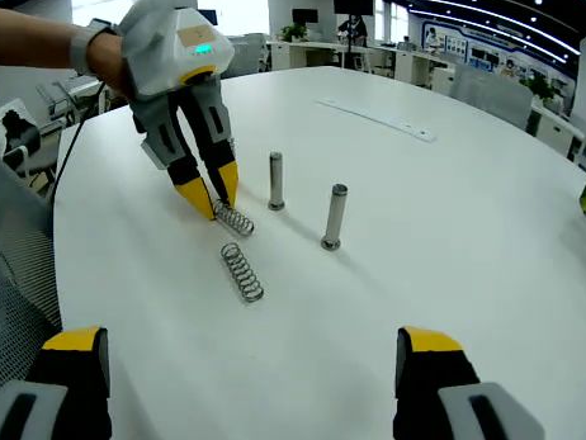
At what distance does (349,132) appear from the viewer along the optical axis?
17.73 inches

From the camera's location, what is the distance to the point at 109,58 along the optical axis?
0.154m

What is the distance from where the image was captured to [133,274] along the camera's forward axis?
0.198 metres

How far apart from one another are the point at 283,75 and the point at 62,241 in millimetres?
906

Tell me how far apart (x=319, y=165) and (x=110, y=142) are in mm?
404

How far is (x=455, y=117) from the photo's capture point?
616mm

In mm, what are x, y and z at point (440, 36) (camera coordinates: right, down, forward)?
(4113, -4644, 5022)

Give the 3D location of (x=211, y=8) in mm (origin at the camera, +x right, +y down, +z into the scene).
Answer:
(-1319, -3819, 3554)

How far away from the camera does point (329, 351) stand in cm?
16.2

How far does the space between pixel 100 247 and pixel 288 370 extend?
210 millimetres

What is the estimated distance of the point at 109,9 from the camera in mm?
2485

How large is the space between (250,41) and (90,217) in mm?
2735

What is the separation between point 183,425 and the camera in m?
0.114

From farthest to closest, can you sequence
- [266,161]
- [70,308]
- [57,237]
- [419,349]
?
[266,161] > [57,237] > [70,308] > [419,349]

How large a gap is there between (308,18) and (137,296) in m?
6.196

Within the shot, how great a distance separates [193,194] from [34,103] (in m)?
4.197

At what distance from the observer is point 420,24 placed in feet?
17.564

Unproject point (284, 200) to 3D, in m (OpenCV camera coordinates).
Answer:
(-0.009, -0.020, 0.288)

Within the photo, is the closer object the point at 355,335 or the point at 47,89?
the point at 355,335

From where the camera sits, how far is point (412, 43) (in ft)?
15.940

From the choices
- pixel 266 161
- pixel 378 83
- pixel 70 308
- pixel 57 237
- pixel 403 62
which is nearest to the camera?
pixel 70 308

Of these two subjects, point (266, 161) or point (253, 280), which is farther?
point (266, 161)

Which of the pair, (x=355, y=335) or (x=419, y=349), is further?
(x=355, y=335)
